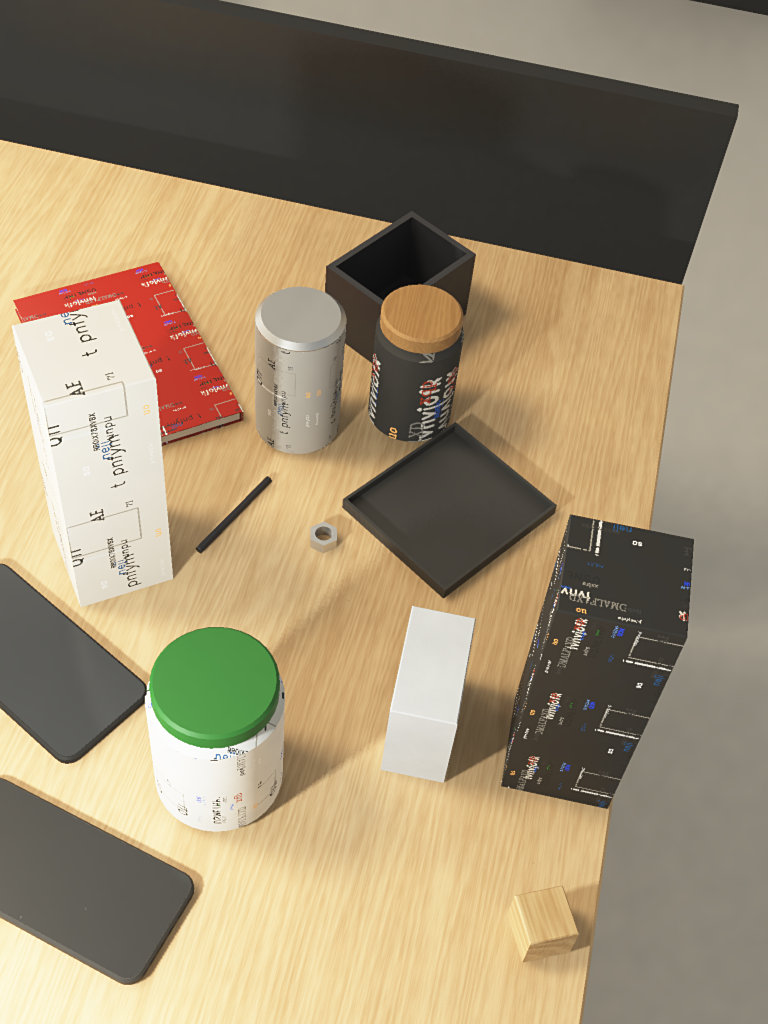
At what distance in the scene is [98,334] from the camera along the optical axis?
82.7 centimetres

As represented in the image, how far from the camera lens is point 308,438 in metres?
1.036

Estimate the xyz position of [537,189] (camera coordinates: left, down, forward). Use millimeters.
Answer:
(-147, -310, 1298)

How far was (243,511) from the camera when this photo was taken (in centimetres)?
101.7

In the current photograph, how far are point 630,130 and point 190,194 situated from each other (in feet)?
1.325

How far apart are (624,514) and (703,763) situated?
79.4 centimetres

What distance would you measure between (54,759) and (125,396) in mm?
249

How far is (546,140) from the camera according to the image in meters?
1.254

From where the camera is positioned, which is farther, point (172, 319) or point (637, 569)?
point (172, 319)

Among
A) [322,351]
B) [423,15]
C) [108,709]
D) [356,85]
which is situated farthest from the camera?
[423,15]

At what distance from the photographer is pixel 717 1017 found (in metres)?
1.536

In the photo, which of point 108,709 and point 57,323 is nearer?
point 57,323

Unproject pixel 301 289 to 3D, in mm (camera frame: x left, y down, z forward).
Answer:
(61, -163, 992)

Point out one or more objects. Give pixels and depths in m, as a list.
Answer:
- box [98,448]: 0.835 m
- jar [216,728]: 0.767 m

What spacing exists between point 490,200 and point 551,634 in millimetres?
685

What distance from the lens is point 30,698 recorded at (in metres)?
0.898

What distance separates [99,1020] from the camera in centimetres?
78.3

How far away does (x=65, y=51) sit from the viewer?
1.301 metres
